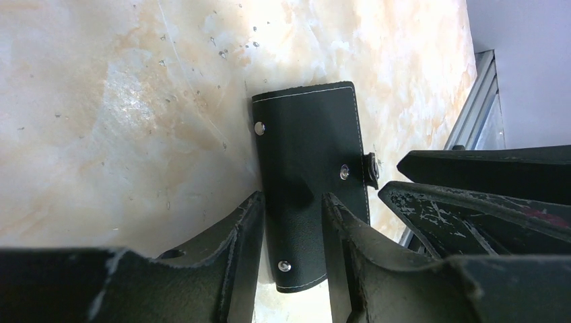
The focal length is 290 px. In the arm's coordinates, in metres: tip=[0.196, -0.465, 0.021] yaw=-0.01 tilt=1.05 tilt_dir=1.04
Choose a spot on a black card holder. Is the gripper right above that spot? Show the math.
Black card holder: pixel (314, 161)
Spot straight below the gripper: (289, 199)
Offset right in the picture ≈ 0.016 m
Offset up in the picture ≈ 0.019 m
Picture right, in the arm's axes = (cos(yaw), sin(yaw)) = (cos(-0.01), sin(-0.01)) = (1.000, -0.010)
Picture up, in the arm's axes = (-sin(yaw), cos(yaw)) = (0.010, 1.000)
Move = offset right · picture right + offset up · picture up = 0.016 · (1.000, -0.010) + 0.019 · (0.010, 1.000) = (0.016, 0.019) m
Target = tip + move = (0.196, -0.465) + (0.016, 0.019) = (0.212, -0.446) m
Distance to move = √(0.016² + 0.019²) = 0.025 m
Lined up (within 0.02 m)? 0.025 ≥ 0.02, so no
